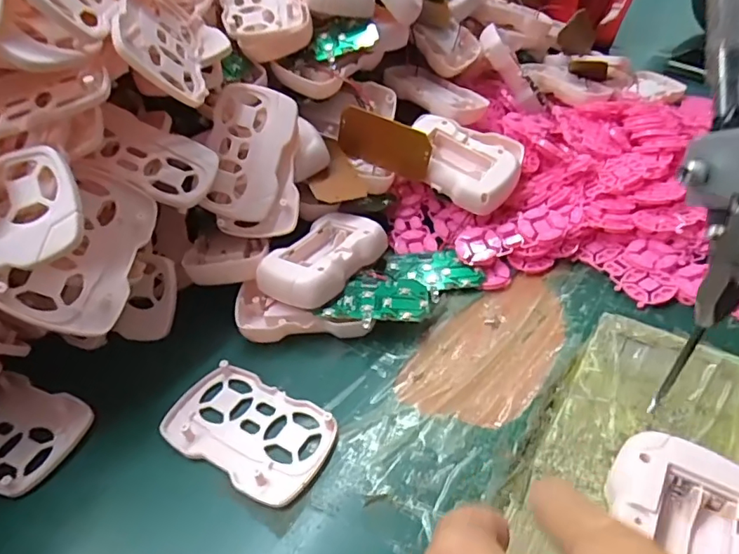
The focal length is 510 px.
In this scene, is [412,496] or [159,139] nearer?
[412,496]

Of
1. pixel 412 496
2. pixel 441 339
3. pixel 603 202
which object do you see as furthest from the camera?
pixel 603 202

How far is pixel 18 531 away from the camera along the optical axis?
24.0 cm

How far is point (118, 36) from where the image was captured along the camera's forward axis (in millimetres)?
253

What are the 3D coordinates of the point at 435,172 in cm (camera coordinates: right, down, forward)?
(4.8, -7.6, 36.8)

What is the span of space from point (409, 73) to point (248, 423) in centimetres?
32.6

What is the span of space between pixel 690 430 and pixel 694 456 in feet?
0.128

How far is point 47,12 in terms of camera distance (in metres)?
0.226

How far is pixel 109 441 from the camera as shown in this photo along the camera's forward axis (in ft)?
0.896

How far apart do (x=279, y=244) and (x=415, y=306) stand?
0.101 metres

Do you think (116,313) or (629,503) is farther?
(116,313)

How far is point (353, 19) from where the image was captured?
14.61 inches

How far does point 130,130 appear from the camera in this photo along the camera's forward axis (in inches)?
11.95

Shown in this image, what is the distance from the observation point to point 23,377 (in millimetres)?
297

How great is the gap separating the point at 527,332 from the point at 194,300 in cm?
21.3

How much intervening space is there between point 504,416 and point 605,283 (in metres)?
0.135

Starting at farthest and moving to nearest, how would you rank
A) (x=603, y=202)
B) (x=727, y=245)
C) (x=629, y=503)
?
1. (x=603, y=202)
2. (x=629, y=503)
3. (x=727, y=245)

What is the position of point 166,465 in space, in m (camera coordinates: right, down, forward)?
(-0.106, 0.099, 0.267)

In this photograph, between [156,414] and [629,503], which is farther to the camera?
[156,414]

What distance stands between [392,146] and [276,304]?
0.143 metres

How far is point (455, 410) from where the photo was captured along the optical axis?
275mm

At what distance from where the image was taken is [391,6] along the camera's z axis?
14.61 inches

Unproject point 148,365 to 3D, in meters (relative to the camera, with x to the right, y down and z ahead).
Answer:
(-0.133, 0.053, 0.308)
